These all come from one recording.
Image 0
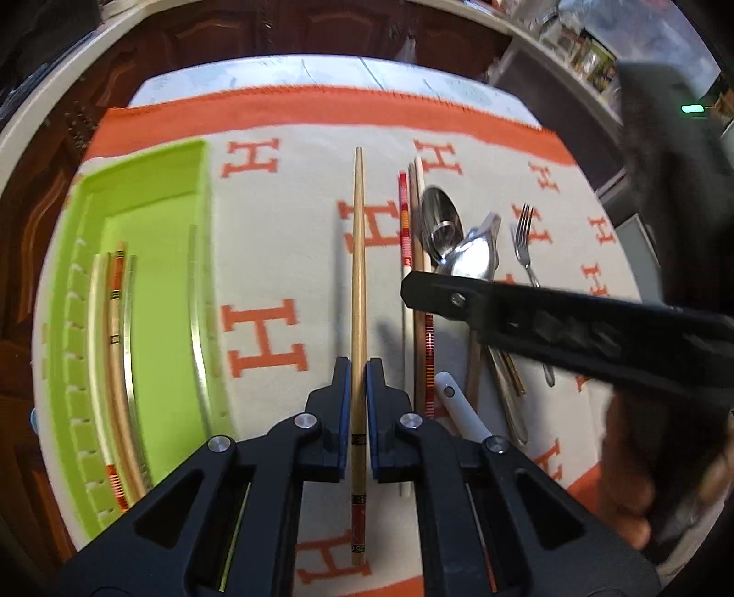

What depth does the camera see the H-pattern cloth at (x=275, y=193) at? around 7.8 inches
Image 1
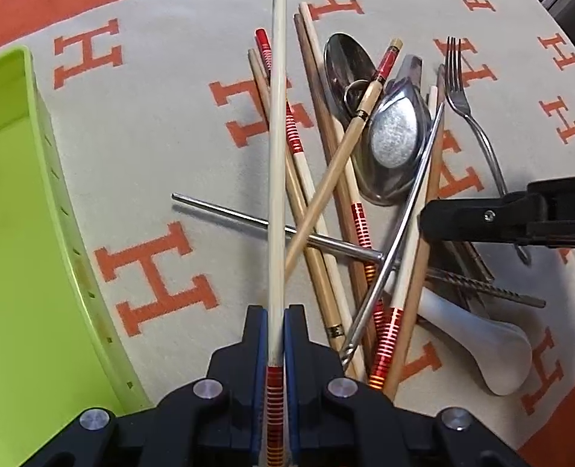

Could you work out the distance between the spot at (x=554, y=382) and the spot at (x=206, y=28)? around 13.1 inches
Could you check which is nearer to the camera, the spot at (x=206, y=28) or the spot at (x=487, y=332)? the spot at (x=487, y=332)
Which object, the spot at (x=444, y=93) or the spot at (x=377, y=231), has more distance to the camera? the spot at (x=444, y=93)
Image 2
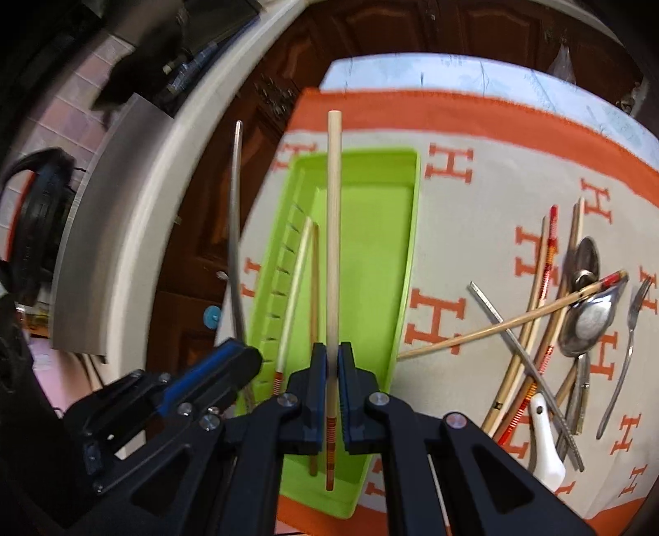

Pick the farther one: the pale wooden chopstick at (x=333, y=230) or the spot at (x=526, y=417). the spot at (x=526, y=417)
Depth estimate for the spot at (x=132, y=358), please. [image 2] around 8.9 inches
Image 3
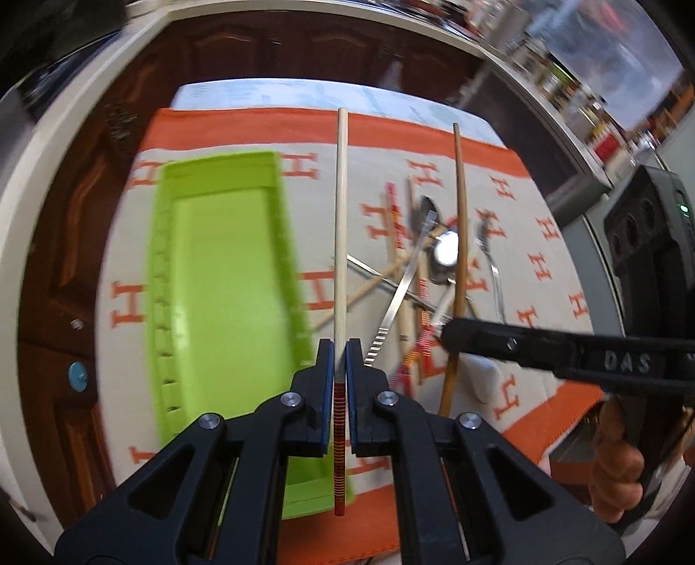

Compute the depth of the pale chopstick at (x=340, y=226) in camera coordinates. around 5.2 inches
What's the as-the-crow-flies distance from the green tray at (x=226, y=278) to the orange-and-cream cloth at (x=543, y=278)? around 16.8 inches
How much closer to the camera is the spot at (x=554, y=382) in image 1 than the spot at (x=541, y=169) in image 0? 4.3 inches
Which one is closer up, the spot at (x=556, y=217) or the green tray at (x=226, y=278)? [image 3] the green tray at (x=226, y=278)
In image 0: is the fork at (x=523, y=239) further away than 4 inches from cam yes
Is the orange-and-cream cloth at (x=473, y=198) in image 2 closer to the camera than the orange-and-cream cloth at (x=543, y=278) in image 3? yes
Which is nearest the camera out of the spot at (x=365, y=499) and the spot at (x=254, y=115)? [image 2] the spot at (x=365, y=499)
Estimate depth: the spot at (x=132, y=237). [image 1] around 6.6 inches
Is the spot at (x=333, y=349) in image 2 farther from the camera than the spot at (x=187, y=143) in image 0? no
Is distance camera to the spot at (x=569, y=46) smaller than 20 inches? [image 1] yes
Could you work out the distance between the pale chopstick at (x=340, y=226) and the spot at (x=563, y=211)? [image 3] around 33.2 inches
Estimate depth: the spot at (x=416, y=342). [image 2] around 7.4 inches
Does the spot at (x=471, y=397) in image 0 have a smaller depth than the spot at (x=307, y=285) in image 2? yes
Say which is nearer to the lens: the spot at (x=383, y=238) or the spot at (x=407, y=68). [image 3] the spot at (x=383, y=238)
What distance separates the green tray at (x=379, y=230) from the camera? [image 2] around 8.5 inches
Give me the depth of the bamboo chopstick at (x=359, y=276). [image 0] around 5.3 inches
